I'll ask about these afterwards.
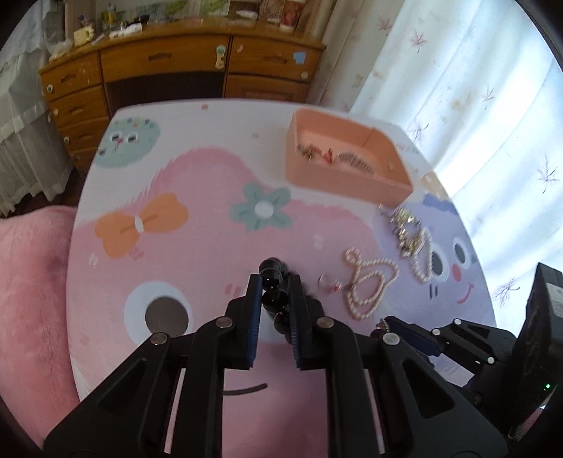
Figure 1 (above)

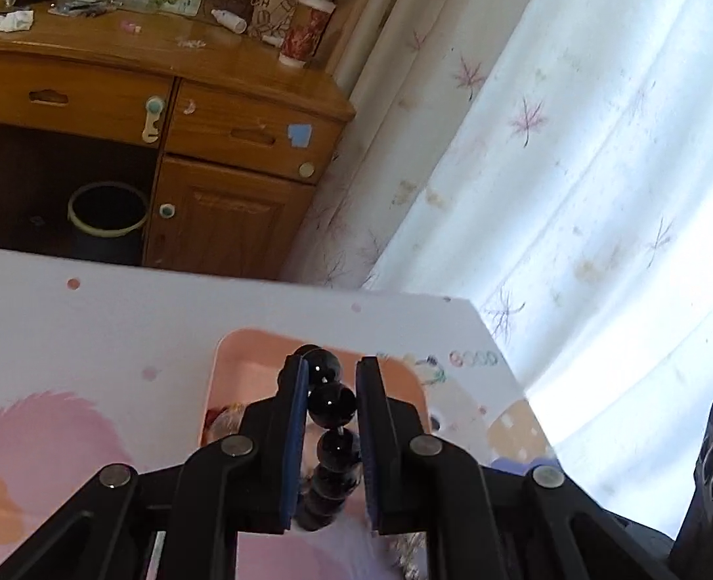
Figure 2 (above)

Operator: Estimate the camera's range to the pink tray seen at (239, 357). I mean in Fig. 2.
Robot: 32.6 cm
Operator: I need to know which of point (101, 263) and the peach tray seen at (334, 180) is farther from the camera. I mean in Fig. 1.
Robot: the peach tray seen at (334, 180)
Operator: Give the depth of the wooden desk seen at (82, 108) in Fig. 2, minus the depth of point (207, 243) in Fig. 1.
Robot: 35.4 cm
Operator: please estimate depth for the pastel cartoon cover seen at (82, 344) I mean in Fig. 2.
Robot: 27.2 cm
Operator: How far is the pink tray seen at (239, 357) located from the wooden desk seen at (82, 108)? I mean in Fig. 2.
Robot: 60.8 cm
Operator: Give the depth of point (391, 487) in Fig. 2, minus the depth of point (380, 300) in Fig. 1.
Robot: -14.1 cm
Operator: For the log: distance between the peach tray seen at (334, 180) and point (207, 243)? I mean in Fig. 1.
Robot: 16.7 cm
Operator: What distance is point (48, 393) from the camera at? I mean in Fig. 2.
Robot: 23.0 cm
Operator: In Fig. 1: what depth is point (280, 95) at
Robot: 78.1 cm
